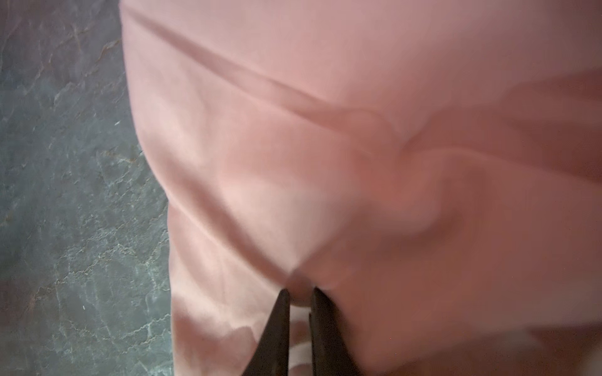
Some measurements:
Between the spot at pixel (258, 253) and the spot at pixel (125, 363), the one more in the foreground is the spot at pixel (258, 253).
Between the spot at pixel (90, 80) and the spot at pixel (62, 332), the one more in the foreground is the spot at pixel (90, 80).
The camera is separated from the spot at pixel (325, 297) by 4 in.
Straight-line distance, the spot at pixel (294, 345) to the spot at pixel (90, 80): 10 in.
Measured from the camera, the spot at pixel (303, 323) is 4 in away.
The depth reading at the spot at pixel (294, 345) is 4 in.
